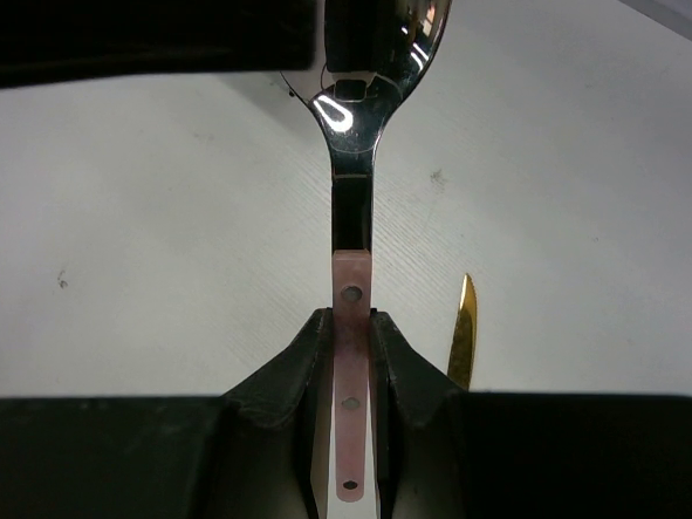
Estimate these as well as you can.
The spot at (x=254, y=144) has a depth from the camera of 17.4 in.
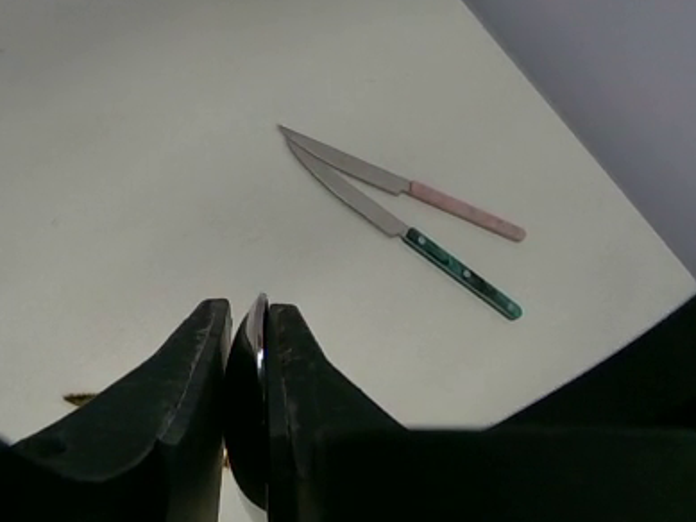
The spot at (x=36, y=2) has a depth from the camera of 18.6 in.
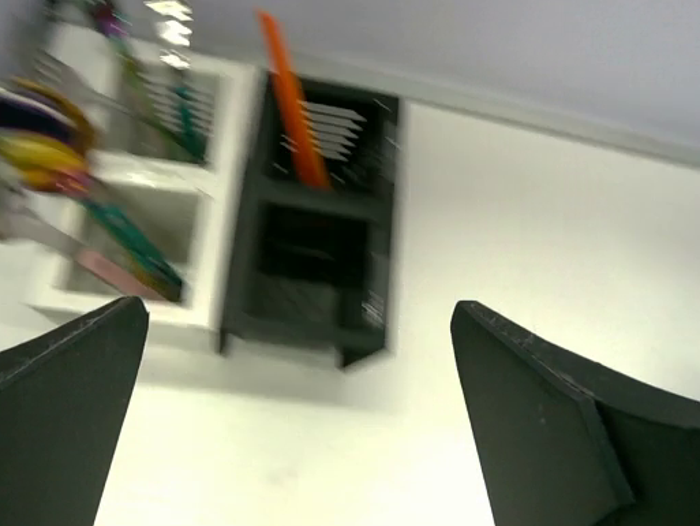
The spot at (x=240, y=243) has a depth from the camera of 13.0 in.
